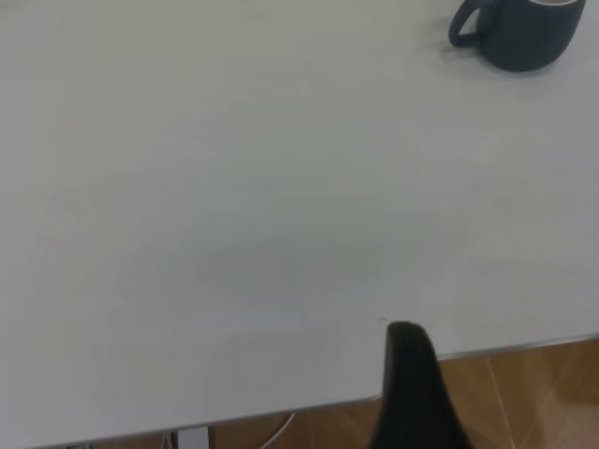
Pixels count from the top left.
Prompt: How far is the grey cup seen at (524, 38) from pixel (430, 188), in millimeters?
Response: 163

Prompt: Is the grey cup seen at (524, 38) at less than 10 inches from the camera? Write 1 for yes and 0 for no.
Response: 0

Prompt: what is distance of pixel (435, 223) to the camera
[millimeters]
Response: 502

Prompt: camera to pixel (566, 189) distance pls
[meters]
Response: 0.515

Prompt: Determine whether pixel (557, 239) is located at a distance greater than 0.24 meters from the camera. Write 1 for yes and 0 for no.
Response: 1

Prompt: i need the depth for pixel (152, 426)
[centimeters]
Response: 43.6

